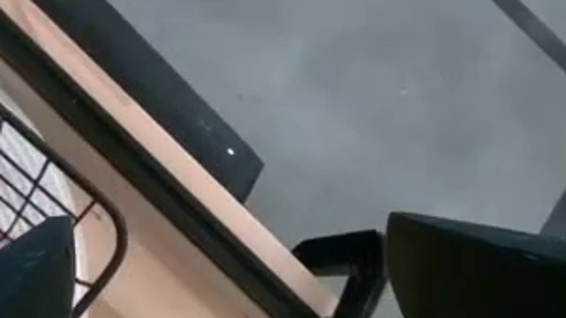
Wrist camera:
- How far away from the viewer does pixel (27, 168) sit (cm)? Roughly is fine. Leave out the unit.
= 38
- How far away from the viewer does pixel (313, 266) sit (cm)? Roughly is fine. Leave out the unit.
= 46
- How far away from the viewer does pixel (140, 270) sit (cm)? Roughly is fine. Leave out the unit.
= 40
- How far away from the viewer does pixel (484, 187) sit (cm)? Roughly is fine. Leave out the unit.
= 169
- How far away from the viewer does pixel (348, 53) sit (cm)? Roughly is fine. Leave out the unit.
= 160
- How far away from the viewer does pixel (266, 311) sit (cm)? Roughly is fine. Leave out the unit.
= 43
